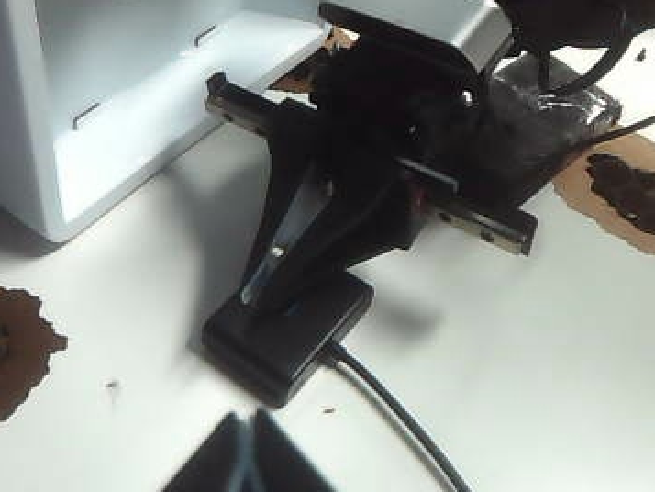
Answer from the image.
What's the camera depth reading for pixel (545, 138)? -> Its depth is about 46.7 cm.
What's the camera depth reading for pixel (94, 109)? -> Its depth is about 45.9 cm.
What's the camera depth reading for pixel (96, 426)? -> Its depth is about 36.1 cm.
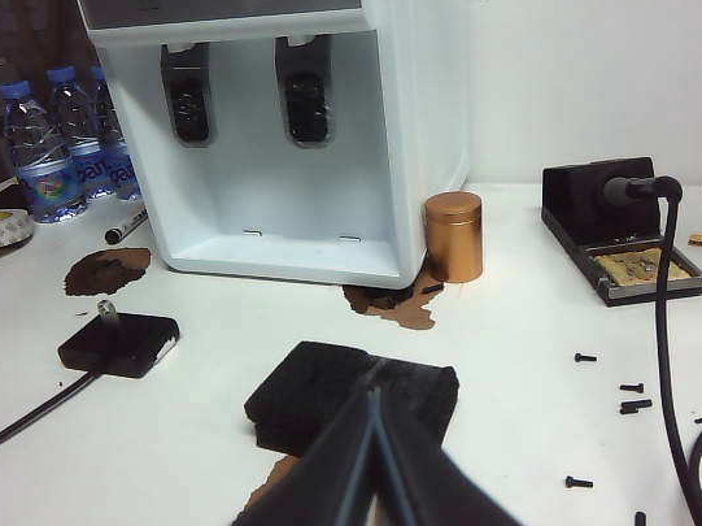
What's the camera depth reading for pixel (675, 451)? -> Its depth is about 29.0 cm.
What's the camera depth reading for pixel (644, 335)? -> Its depth is about 40.1 cm.
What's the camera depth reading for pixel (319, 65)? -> Its depth is about 41.1 cm.
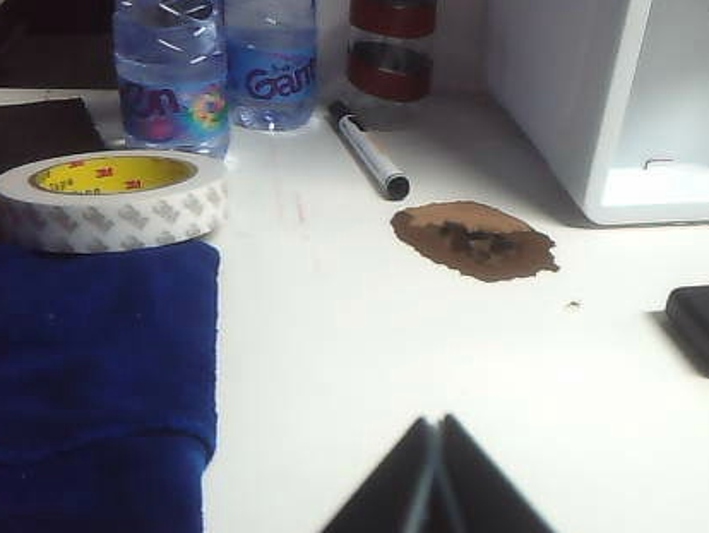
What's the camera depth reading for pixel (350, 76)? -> Its depth is about 58.5 cm.
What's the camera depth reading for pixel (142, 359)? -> Its depth is about 33.6 cm.
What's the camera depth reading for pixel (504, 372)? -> Its depth is about 35.1 cm.
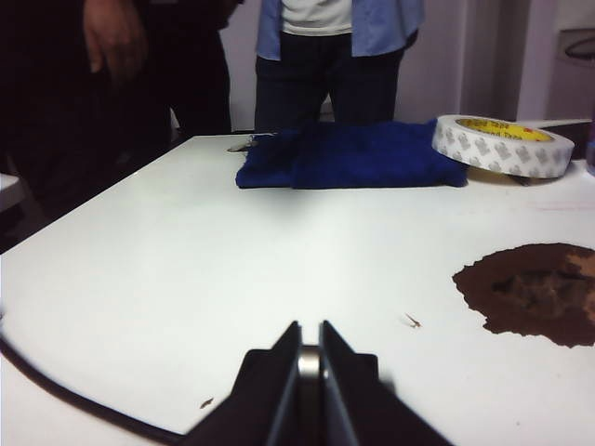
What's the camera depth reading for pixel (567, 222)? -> Its depth is about 28.4 cm.
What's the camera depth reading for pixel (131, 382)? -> Its depth is about 17.8 cm.
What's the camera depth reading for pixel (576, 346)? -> Its depth is about 18.5 cm.
